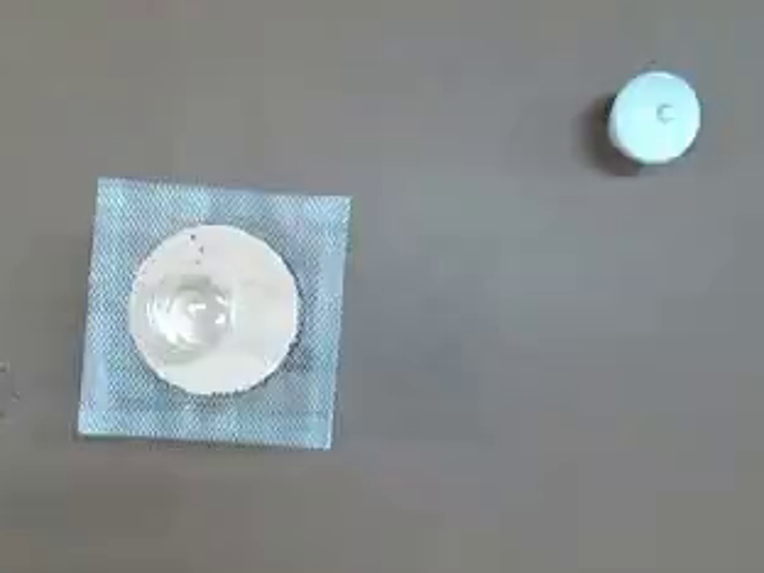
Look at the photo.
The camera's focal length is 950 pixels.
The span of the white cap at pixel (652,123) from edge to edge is 2.1in.
